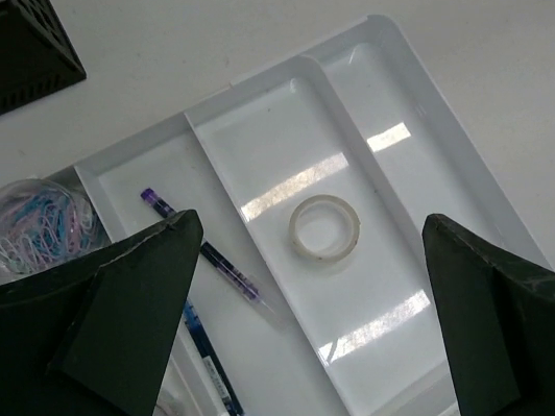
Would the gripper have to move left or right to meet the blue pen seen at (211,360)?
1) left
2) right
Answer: 1) left
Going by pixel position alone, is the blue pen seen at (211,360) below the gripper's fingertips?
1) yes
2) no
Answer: 1) yes
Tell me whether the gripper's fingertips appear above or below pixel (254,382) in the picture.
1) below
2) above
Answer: 2) above
